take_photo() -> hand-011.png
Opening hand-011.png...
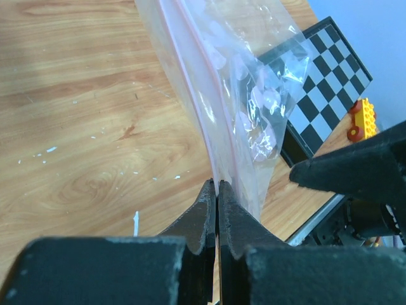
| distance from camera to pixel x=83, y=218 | 25.4 cm |
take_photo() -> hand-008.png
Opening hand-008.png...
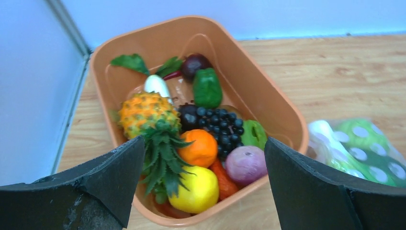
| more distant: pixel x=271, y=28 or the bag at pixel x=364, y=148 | pixel x=271, y=28 |
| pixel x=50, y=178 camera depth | 7.7 cm |
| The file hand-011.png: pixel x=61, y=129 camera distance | 27.0 cm |
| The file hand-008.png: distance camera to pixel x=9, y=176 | 39.4 cm |
